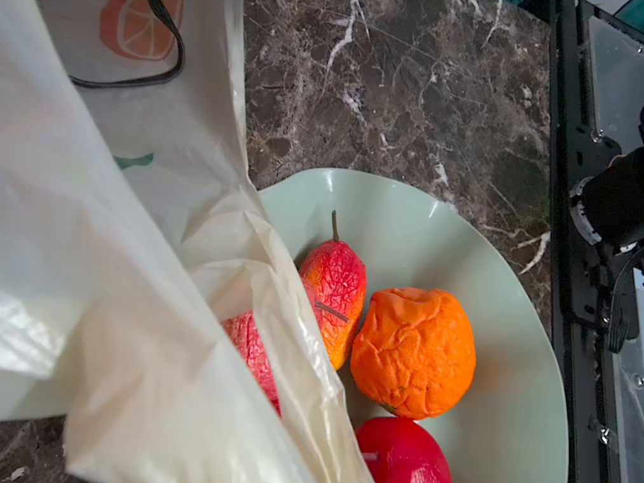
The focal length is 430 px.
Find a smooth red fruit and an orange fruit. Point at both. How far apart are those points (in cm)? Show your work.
Smooth red fruit: pixel (404, 457), depth: about 20.4 cm
Orange fruit: pixel (413, 348), depth: about 21.6 cm
Gap in the image plane: about 4.7 cm
Depth gap = 21.6 - 20.4 = 1.2 cm
Total distance = sqrt(gap in the image plane^2 + depth gap^2) = sqrt(4.7^2 + 1.2^2) = 4.9 cm
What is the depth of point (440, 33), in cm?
41.5
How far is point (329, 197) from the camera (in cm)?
24.3
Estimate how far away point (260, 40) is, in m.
0.34
